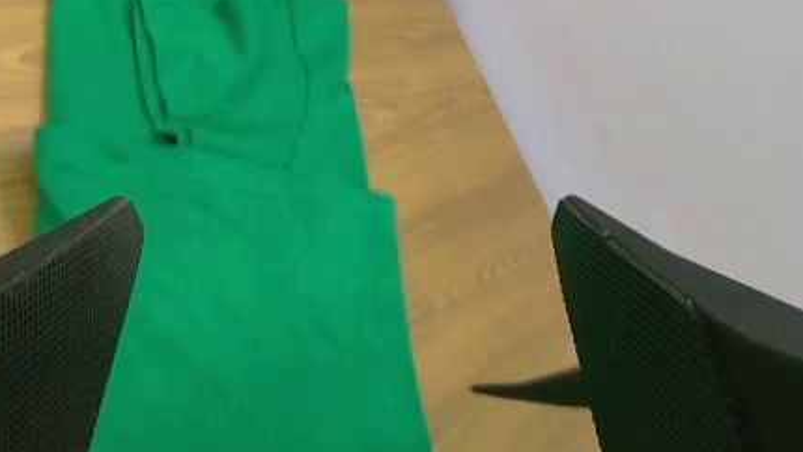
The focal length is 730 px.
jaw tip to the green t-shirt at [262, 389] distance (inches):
12.7
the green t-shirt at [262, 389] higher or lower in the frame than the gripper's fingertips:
lower
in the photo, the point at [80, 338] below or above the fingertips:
below
